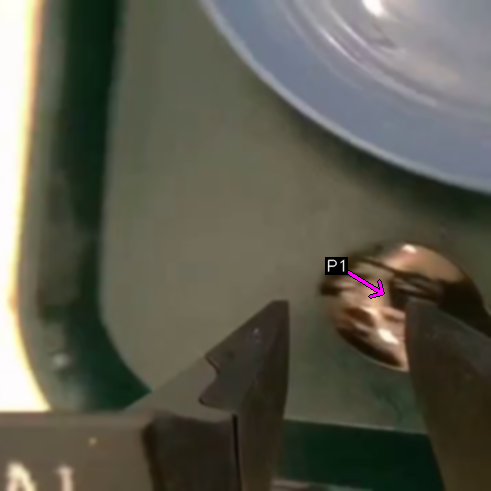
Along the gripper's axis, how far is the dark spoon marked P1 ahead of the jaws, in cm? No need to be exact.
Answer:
Roughly 4 cm.
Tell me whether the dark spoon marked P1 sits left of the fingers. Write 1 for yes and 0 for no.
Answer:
0
